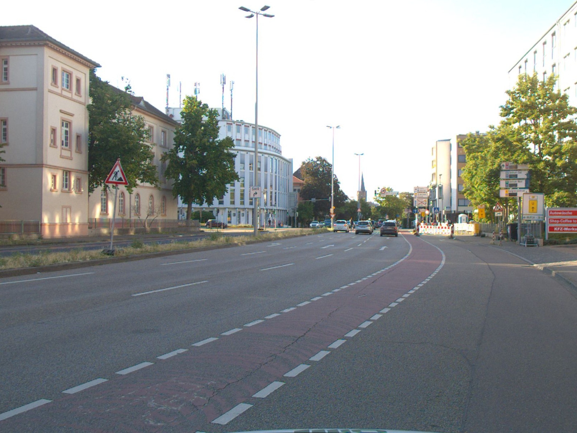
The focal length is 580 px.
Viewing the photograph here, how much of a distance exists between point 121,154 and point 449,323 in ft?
133

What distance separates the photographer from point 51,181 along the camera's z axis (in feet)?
134

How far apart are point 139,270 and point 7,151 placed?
95.9ft

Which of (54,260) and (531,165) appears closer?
(54,260)

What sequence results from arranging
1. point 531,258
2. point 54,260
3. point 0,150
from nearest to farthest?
point 54,260
point 531,258
point 0,150

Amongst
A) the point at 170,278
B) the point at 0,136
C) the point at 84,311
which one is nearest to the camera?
the point at 84,311

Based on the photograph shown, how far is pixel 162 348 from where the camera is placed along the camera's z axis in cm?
676

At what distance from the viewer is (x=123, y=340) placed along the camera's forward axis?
7.14 metres

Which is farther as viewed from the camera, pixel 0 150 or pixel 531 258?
pixel 0 150

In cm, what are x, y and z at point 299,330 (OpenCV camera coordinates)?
(16, 148, 797)

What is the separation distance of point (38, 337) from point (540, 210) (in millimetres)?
33402

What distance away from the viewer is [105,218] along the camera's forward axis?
56613 mm

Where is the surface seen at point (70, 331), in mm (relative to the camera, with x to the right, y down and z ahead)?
(-2815, 1414, 7647)

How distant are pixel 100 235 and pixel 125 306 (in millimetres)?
39596

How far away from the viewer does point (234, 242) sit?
30920 mm

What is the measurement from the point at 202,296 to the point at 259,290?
1340mm

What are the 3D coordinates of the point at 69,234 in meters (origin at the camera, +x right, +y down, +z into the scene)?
(-15.92, 1.22, 42.92)

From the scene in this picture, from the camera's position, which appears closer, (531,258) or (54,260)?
(54,260)

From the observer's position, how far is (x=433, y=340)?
7.41 m

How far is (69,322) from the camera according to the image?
828cm

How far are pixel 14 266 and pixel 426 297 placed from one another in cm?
956

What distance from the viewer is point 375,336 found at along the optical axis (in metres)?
7.62

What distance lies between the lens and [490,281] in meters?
15.1
